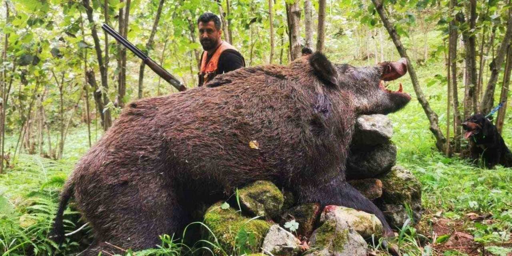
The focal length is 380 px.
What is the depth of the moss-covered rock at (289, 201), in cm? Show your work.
Edges: (284, 189), (284, 209)
Actual span: about 17.9 cm
Span in pixels = 209 - 189 = 20 px
Distance = focal length * actual span / span in pixels = 380 * 17.9 / 20 = 340.1 cm
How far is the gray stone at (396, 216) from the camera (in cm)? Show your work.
Edges: (386, 204), (400, 228)
Actual span: about 26.7 cm
Span in pixels = sqrt((400 - 386)^2 + (228 - 204)^2) = 28 px
Distance = focal length * actual span / span in pixels = 380 * 26.7 / 28 = 362.4 cm
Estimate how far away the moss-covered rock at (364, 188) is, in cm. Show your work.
Edges: (349, 183), (381, 182)
Actual span: about 31.5 cm
Span in pixels = sqrt((381 - 349)^2 + (183 - 182)^2) = 32 px
Distance = focal length * actual span / span in pixels = 380 * 31.5 / 32 = 374.1 cm
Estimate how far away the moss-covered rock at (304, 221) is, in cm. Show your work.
Edges: (281, 218), (318, 218)
Actual span: about 31.2 cm
Span in pixels = 318 - 281 = 37 px
Distance = focal length * actual span / span in pixels = 380 * 31.2 / 37 = 320.4 cm
